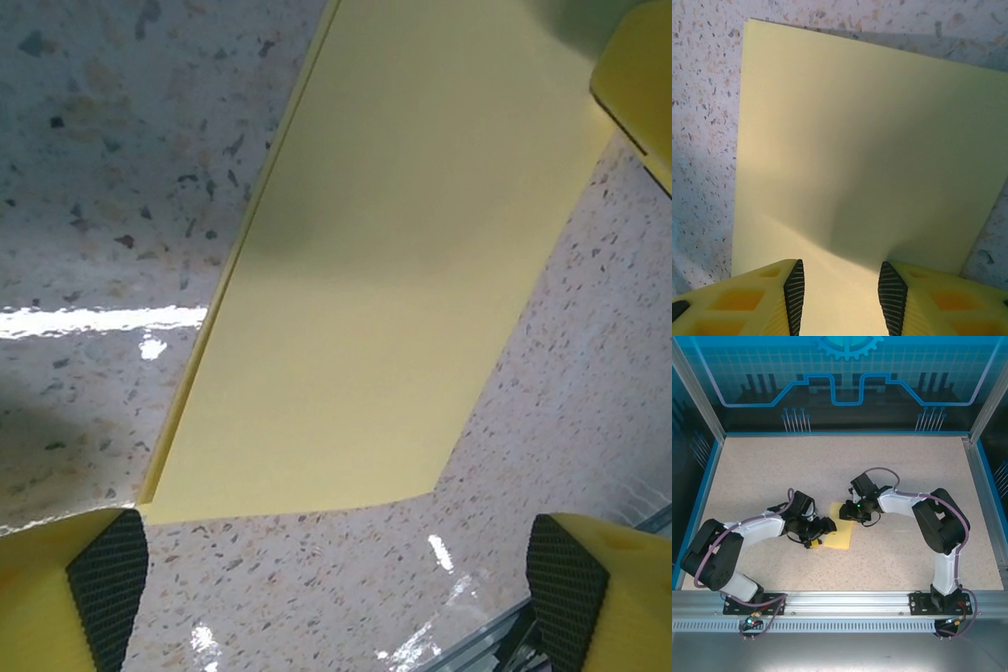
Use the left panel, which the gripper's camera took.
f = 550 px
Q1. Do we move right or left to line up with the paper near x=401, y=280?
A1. Right for the paper near x=401, y=280.

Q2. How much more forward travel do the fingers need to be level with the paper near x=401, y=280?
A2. 1.8in or so.

